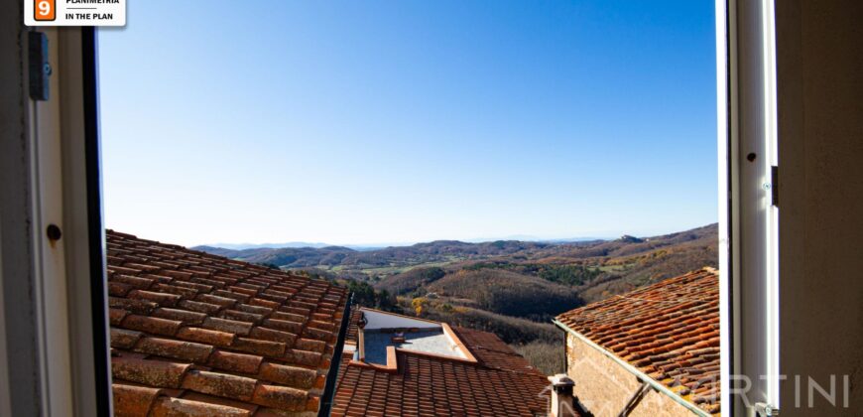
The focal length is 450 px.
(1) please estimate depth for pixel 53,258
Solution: 50 cm
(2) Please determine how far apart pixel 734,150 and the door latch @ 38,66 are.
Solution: 80 cm
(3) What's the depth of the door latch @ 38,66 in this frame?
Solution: 50 cm
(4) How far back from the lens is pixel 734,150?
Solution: 55 cm
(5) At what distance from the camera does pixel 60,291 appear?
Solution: 50 cm
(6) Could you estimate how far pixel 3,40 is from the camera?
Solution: 49 cm
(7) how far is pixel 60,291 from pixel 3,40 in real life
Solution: 28 cm
